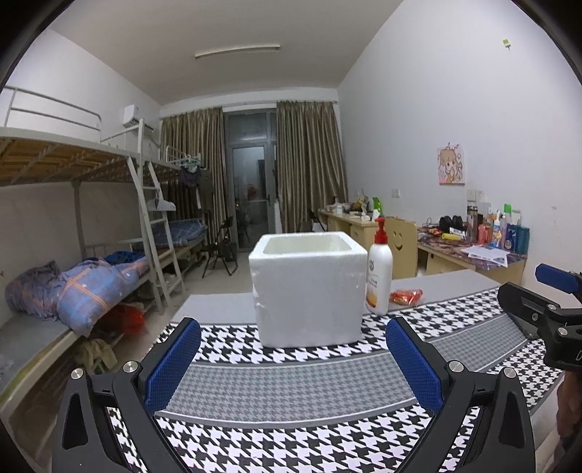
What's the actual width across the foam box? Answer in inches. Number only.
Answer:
6.5
